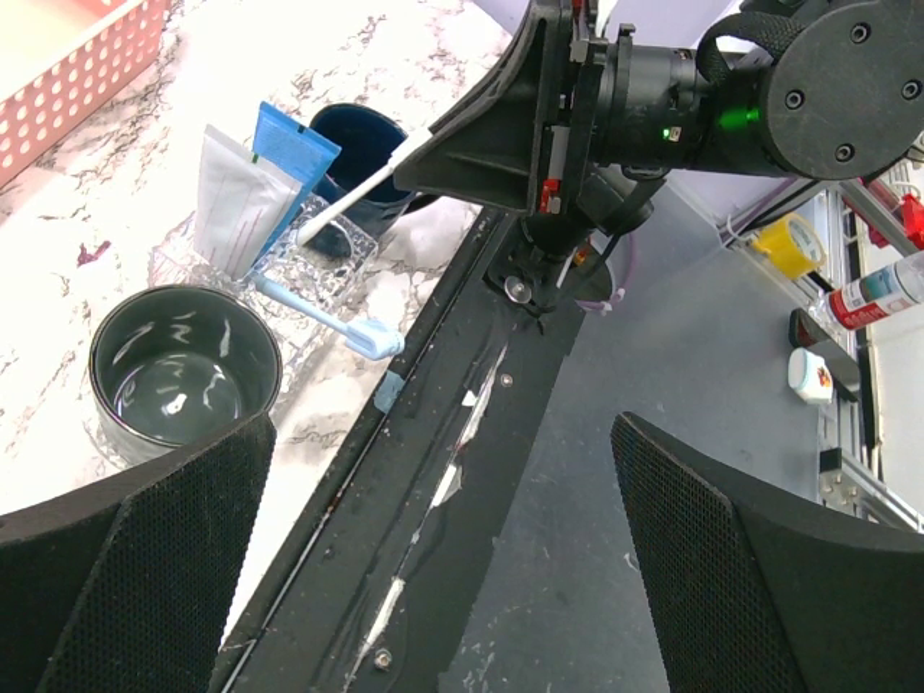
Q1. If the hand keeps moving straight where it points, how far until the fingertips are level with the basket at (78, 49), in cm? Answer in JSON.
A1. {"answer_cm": 28.3}

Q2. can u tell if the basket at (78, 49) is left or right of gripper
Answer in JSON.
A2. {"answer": "left"}

